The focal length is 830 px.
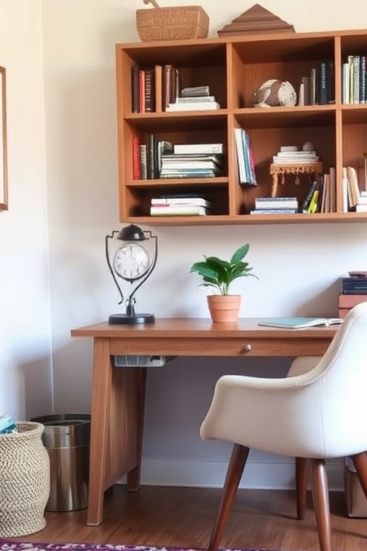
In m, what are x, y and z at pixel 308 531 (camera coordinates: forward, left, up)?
(3.02, -0.46, -0.95)

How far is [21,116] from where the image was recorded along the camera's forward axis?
12.2 ft

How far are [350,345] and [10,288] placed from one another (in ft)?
5.33

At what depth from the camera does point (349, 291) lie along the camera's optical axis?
10.8 feet

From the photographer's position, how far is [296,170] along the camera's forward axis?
353 centimetres

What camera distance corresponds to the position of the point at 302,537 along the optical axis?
2.96m

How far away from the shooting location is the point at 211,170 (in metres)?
3.45

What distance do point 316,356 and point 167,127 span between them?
126 centimetres

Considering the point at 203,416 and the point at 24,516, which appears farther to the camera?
the point at 203,416

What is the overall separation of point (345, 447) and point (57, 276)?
5.83ft

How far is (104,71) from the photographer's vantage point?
12.6 feet

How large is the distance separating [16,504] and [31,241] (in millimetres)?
1223

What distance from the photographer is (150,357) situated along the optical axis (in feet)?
10.4

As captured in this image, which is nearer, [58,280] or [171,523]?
[171,523]

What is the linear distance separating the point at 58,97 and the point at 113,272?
2.81 feet

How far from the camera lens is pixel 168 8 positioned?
3.51 meters

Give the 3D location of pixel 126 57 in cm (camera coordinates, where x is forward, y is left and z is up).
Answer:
(354, 23, 90)

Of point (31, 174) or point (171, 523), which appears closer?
point (171, 523)

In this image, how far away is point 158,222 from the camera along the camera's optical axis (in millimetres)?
3533

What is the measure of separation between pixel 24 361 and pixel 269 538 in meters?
1.35

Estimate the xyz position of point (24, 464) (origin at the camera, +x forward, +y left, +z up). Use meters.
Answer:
(3.05, 0.58, -0.69)
